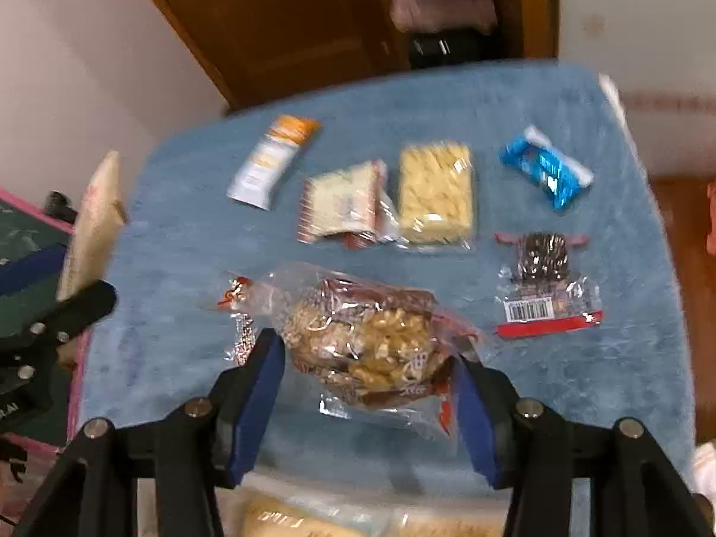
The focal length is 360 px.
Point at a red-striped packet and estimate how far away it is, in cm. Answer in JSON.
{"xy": [344, 204], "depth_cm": 32.7}
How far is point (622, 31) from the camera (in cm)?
51.3
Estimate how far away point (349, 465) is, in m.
0.240
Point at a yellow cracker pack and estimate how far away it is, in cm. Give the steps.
Pixel: (436, 195)
Edge pixels: (398, 192), (473, 192)
Size in the image = 473 - 398 = 75 px
Physical size ≈ 6.3 cm
Depth = focal length * physical size / size in the image = 360 * 6.3 / 75 = 30.2 cm
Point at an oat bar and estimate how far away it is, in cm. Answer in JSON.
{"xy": [272, 162], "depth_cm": 38.8}
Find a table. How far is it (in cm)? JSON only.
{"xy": [171, 261], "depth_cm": 39.7}
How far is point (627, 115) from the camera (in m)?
0.711
